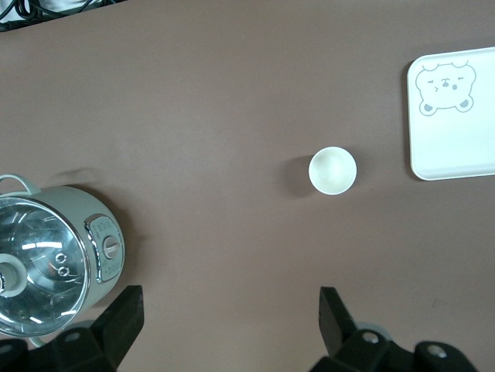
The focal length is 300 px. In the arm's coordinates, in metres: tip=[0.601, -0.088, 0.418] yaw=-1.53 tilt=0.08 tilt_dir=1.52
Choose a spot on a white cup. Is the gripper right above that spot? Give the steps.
White cup: at (332, 167)
Going straight down, the gripper lands at: (261, 203)
Gap right in the picture ≈ 0.135 m
Gap up in the picture ≈ 0.069 m
Picture right, in the arm's axes = (cos(yaw), sin(yaw)) = (cos(-1.53), sin(-1.53)) = (0.041, -0.999)
Picture up, in the arm's axes = (-sin(yaw), cos(yaw)) = (0.999, 0.041)
Move = gap right × picture right + gap up × picture up = 0.135 × (0.041, -0.999) + 0.069 × (0.999, 0.041) = (0.074, -0.132) m
Goal = tip + move = (0.601, -0.088) + (0.074, -0.132) = (0.675, -0.220) m
Distance to move = √(0.074² + (-0.132)²) = 0.151 m
Lined up (within 0.02 m)? 0.151 ≥ 0.02, so no
